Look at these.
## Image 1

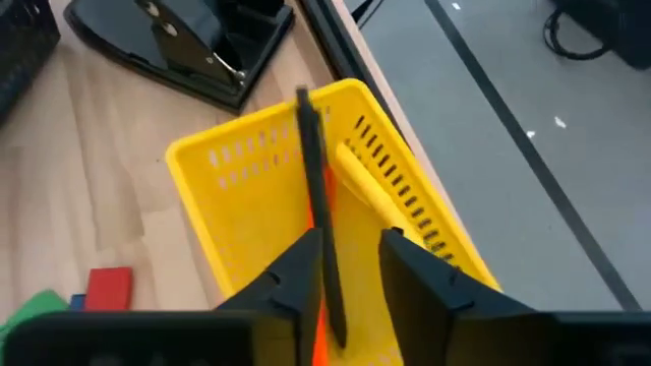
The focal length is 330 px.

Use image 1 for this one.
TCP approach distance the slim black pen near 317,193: 0.08 meters
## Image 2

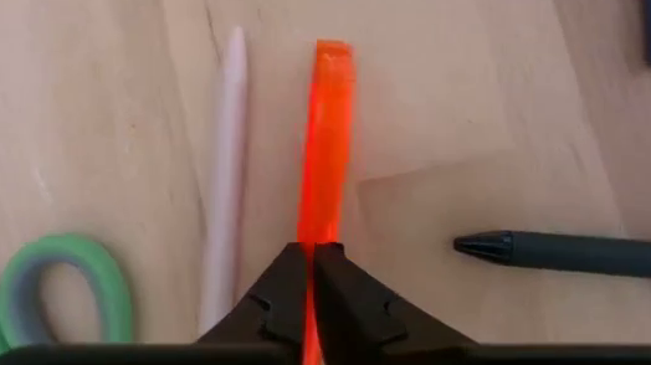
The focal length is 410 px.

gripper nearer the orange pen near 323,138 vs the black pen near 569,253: The orange pen
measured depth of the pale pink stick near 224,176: 0.12 meters
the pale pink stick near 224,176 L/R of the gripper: Left
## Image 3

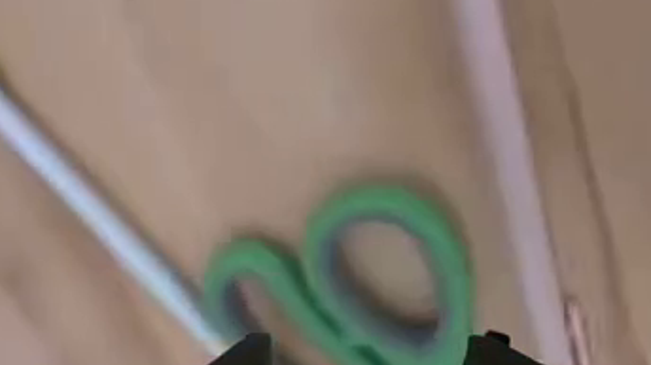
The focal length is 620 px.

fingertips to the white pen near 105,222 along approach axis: 0.07 meters
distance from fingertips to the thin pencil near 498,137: 0.06 meters
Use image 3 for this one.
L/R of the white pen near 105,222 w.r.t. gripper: Left
